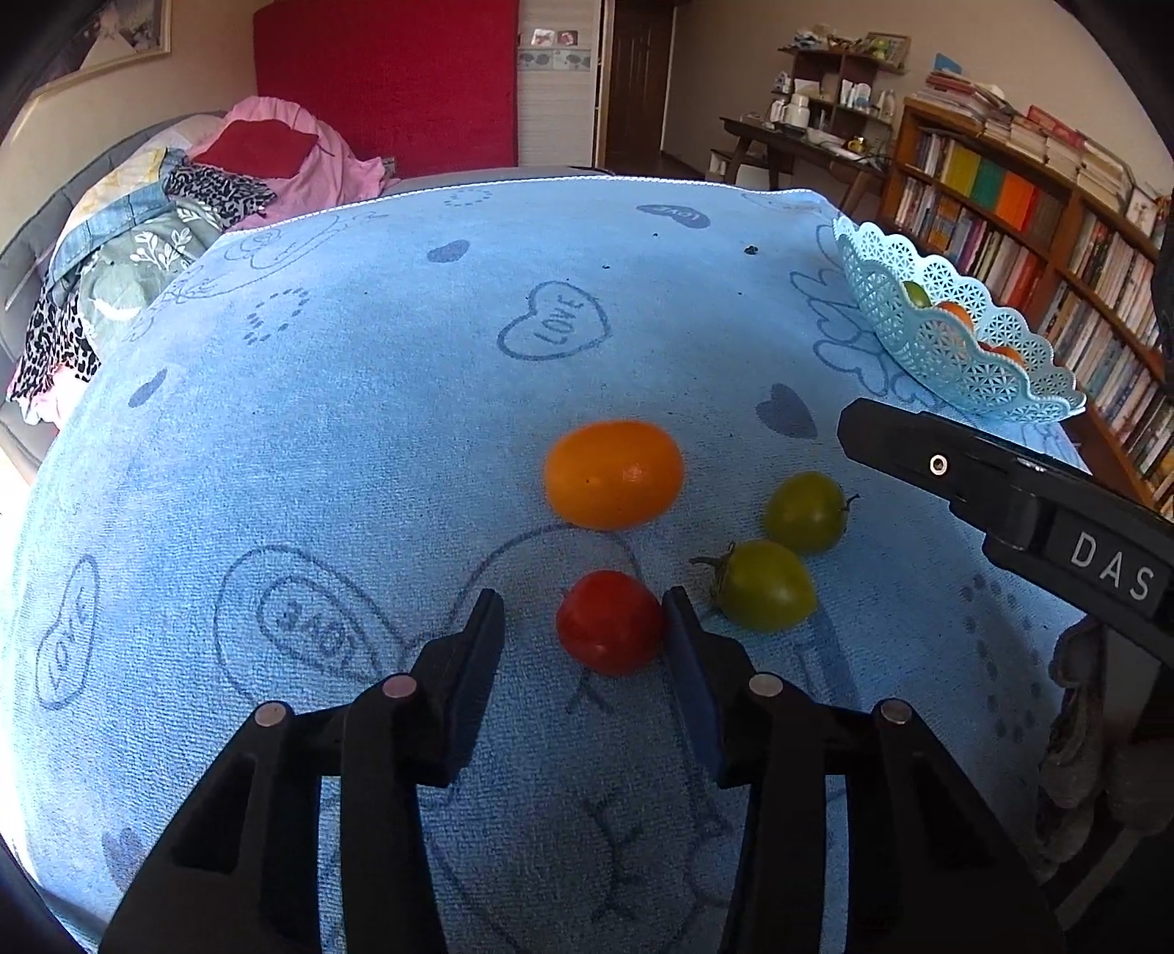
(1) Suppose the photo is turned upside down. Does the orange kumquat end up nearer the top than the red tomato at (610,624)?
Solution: no
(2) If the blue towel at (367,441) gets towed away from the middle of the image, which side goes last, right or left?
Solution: right
